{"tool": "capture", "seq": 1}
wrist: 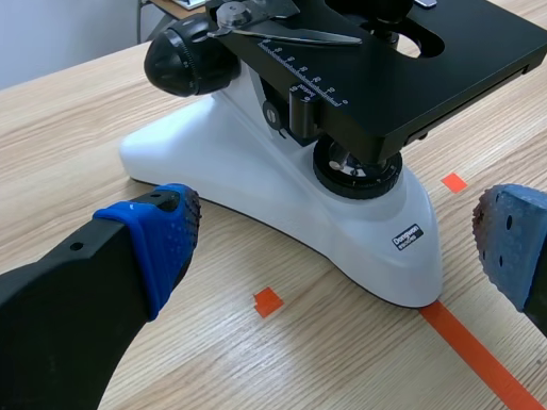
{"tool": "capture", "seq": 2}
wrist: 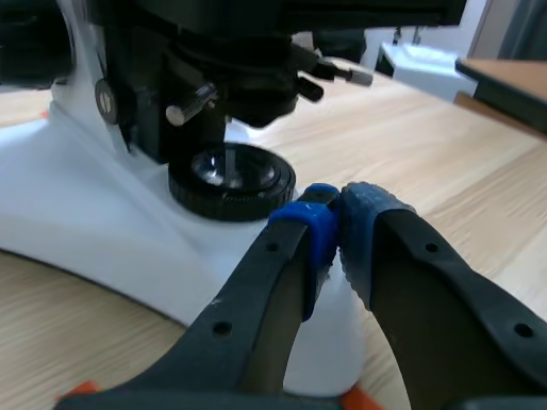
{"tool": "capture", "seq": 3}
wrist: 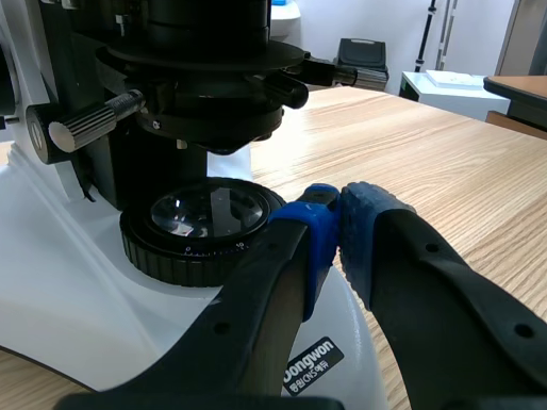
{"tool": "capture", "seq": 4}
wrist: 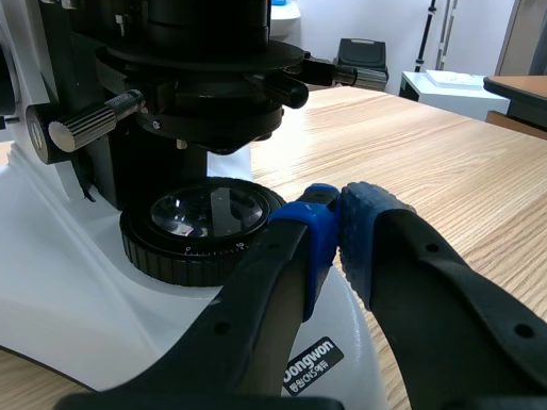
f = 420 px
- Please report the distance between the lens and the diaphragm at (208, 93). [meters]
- 0.131 m
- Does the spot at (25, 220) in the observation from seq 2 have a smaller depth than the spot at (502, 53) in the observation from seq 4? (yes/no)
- yes
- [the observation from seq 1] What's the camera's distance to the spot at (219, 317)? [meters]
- 0.320 m
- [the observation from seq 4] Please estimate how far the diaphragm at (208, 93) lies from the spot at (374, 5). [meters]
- 2.234 m
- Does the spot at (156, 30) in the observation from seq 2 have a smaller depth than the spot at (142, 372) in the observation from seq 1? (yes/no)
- yes
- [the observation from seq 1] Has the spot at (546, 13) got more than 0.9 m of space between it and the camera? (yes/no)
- no
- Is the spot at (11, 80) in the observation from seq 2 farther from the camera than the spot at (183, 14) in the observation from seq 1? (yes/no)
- no
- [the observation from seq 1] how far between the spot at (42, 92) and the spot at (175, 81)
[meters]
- 0.276 m
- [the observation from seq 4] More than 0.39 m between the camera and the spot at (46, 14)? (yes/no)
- no
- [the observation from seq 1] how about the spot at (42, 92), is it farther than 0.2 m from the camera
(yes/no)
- yes
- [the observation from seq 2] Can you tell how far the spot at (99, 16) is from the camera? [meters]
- 0.120 m
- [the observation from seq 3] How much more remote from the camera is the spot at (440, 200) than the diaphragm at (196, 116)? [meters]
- 0.235 m
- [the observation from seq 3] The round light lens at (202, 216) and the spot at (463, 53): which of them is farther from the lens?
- the spot at (463, 53)
